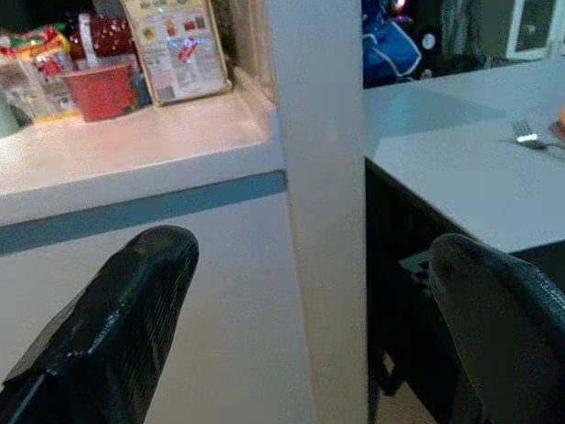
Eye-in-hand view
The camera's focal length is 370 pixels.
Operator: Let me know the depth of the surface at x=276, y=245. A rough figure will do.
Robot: ~46 cm
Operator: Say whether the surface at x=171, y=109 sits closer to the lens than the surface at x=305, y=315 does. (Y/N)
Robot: N
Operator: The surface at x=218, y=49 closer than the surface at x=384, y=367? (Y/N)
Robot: Y
